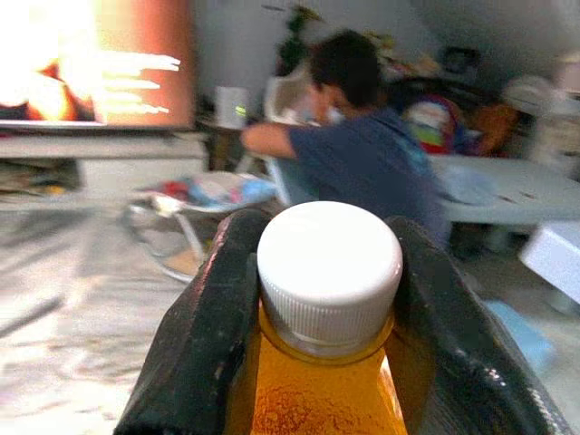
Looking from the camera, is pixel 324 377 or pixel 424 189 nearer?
pixel 324 377

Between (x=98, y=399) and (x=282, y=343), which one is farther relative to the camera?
(x=98, y=399)

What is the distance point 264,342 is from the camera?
0.239 feet

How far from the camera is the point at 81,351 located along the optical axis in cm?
106.3

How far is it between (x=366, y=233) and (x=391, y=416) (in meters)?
0.04

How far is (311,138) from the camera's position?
2.865 ft

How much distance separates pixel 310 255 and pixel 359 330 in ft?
0.05

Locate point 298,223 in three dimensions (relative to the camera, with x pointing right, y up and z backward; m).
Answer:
(0.002, -0.002, -0.075)

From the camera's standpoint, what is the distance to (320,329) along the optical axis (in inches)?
2.57

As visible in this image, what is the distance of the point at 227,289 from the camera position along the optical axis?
0.06m

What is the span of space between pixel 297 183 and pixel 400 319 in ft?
2.96

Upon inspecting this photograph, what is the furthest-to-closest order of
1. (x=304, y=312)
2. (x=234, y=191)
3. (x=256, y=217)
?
1. (x=234, y=191)
2. (x=256, y=217)
3. (x=304, y=312)

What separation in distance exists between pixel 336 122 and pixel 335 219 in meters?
0.86

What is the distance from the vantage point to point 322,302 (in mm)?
62

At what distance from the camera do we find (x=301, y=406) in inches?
3.16

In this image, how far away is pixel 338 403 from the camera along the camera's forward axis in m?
0.08

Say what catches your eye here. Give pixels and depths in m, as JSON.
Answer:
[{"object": "white ribbed cap", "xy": [328, 266], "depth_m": 0.066}, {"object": "orange bottle", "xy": [326, 391], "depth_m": 0.078}]

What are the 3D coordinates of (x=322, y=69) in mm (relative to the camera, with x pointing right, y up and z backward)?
(77, 353, -897)
